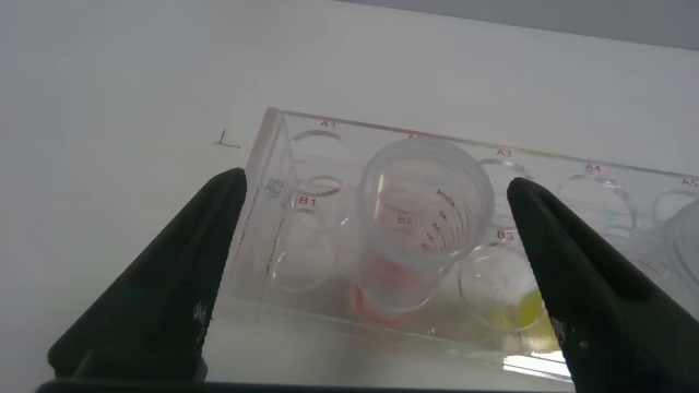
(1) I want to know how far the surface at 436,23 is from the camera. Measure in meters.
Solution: 0.285m
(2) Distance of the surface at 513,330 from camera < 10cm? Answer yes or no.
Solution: no
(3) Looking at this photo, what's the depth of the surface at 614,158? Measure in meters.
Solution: 0.231m
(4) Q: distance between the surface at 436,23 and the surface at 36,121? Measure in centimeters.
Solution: 29.8cm
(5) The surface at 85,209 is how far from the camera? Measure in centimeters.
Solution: 20.7cm
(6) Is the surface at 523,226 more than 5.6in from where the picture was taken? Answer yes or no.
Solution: no
